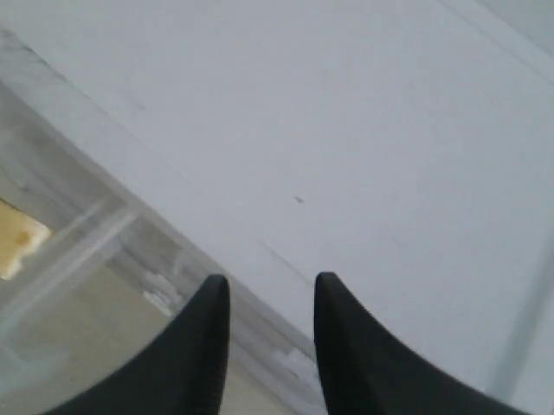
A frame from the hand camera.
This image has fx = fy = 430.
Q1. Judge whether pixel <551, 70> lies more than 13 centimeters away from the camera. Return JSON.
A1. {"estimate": true}

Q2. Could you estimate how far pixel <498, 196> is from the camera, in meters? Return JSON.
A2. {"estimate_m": 0.219}

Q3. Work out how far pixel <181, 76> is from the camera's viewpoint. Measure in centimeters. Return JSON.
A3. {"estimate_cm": 20.4}

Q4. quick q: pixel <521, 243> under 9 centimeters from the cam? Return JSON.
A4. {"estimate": false}

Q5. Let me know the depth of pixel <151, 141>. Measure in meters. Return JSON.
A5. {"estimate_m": 0.186}

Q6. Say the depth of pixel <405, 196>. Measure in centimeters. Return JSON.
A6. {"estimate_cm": 20.7}

